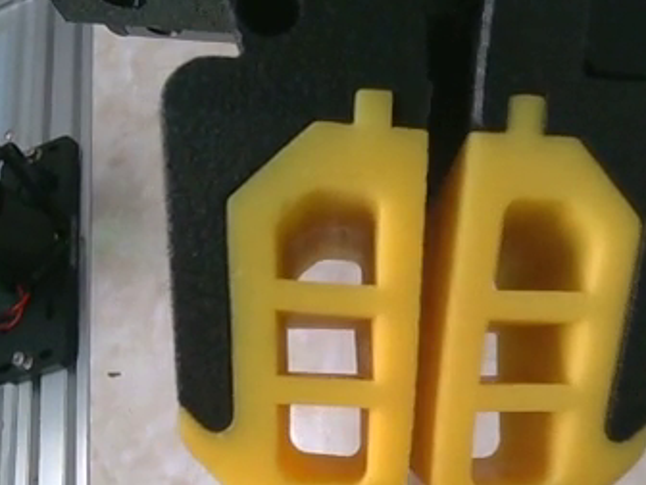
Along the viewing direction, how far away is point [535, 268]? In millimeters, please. Point [535, 268] sits about 88 millimetres away.
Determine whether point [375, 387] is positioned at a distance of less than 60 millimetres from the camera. no
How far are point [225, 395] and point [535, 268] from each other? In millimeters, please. My estimate is 39 millimetres.
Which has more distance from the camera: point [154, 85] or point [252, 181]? Point [154, 85] lies farther out.
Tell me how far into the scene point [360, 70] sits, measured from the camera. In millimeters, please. Maybe 76 millimetres.
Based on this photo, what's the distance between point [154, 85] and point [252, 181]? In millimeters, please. Straight line: 586 millimetres.
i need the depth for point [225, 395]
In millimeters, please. About 81 millimetres.
